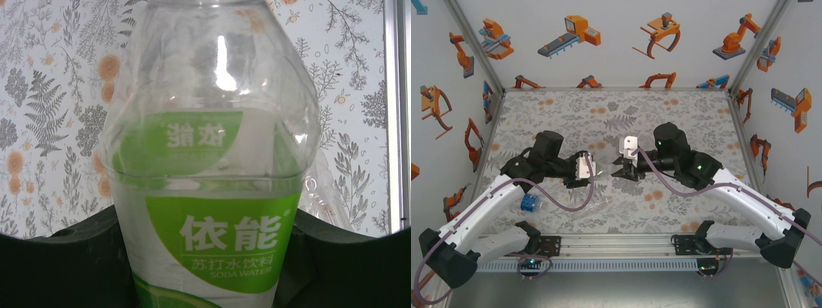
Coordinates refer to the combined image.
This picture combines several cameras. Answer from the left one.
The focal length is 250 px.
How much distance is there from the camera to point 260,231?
2.70 inches

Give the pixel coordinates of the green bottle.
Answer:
(212, 193)

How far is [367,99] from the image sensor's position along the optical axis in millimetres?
284

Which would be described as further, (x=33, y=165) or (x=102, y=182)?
(x=33, y=165)

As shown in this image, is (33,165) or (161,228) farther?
(33,165)

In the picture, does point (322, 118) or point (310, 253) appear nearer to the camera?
point (310, 253)

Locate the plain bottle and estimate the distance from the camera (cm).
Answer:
(324, 193), 29.4 cm

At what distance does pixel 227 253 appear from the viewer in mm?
71

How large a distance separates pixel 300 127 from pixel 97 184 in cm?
31.0

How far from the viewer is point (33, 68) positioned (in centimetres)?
44.6

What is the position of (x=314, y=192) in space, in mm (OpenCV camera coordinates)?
(133, 45, 297)

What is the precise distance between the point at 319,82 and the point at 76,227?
304 mm

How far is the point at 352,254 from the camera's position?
5.1 centimetres

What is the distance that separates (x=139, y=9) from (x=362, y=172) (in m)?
0.381

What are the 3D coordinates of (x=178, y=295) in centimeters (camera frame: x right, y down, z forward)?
(-0.8, 4.4, 7.8)

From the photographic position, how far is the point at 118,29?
1.287 ft

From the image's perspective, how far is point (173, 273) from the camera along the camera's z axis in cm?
7.5

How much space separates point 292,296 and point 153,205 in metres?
0.054

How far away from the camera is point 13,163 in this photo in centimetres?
45.3
